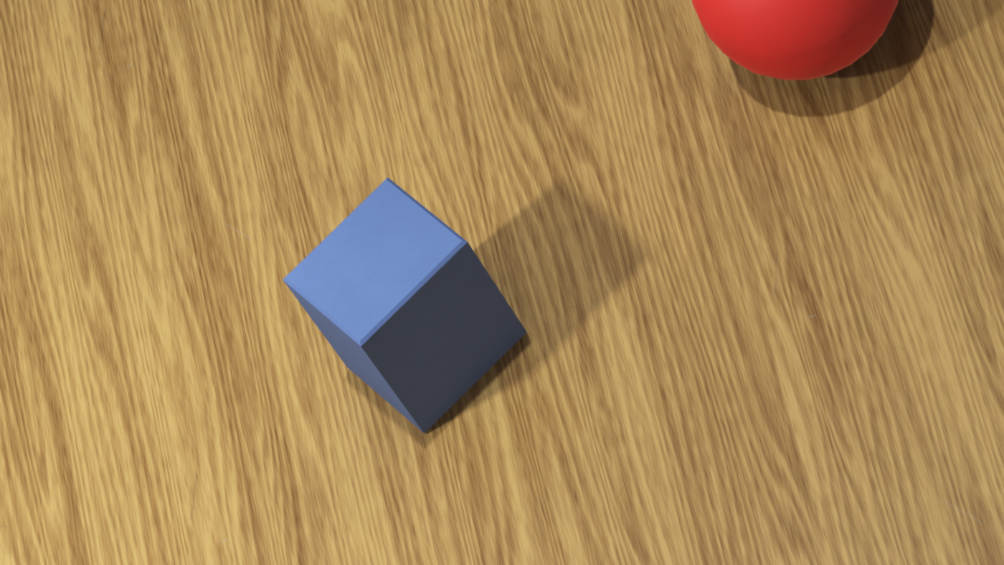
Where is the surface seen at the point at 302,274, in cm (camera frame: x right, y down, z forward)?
(-7.7, -0.3, 163.0)

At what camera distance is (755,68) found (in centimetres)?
165.8

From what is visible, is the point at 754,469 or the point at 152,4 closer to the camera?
the point at 754,469

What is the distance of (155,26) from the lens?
1.82 m

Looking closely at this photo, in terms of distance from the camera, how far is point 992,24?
1669 mm

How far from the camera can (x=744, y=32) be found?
1640mm

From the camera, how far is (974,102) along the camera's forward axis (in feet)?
5.42

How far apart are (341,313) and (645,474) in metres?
0.13

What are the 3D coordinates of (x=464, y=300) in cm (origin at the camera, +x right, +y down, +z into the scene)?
(-1.5, 0.7, 163.0)

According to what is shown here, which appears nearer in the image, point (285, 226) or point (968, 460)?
point (968, 460)

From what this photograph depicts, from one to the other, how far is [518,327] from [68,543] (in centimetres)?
20.3

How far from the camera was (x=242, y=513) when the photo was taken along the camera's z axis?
5.478 feet

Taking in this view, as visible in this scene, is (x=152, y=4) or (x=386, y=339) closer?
(x=386, y=339)

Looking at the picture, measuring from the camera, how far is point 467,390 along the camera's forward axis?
1.66m

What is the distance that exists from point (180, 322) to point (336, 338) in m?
0.11

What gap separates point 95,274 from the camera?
176.0 cm

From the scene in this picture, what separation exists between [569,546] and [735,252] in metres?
0.14
